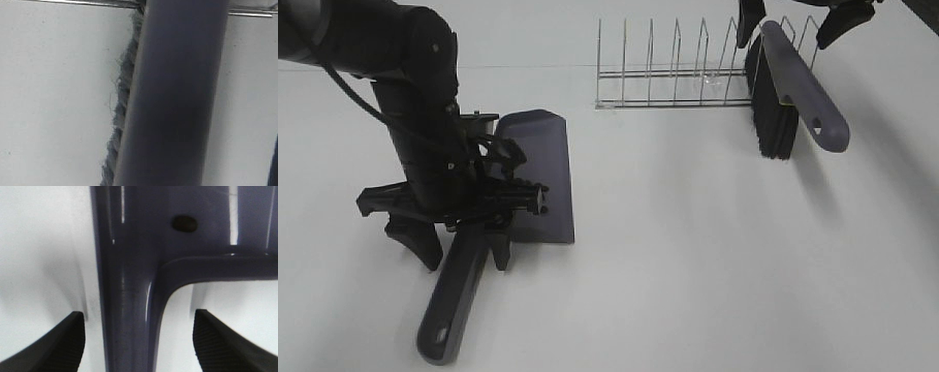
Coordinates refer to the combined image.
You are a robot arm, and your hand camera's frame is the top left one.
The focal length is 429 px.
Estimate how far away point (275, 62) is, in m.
0.25
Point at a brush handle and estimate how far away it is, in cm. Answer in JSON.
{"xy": [178, 74], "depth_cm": 14.7}
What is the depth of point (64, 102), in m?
0.26
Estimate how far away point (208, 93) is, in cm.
14.9
